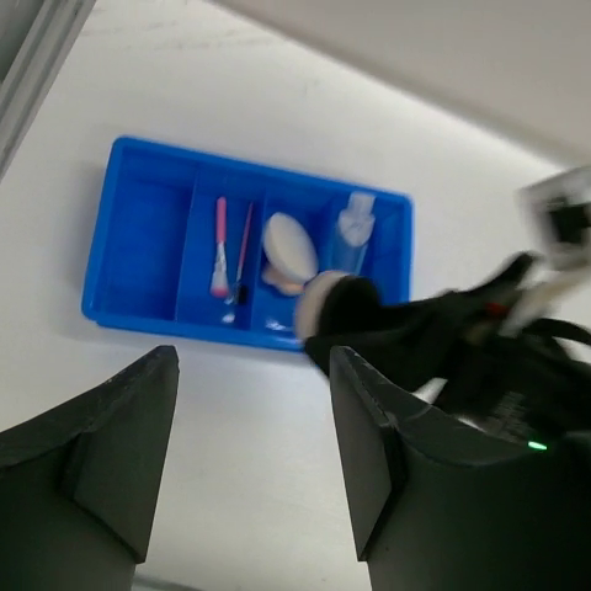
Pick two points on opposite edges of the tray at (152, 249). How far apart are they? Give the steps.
Physical span ≈ 19.9 cm
Edges: (235, 342), (270, 168)
Apparent span = √((270 - 235)² + (342 - 168)²) = 177 px
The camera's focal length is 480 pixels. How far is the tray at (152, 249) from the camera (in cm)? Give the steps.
Depth = focal length × physical span / apparent span = 480 × 19.9 / 177 = 54.0 cm
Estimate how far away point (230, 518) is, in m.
0.538
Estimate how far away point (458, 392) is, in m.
0.235
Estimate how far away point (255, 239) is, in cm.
57.2
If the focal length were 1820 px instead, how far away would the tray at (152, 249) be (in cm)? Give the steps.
Depth = focal length × physical span / apparent span = 1820 × 19.9 / 177 = 204.6 cm
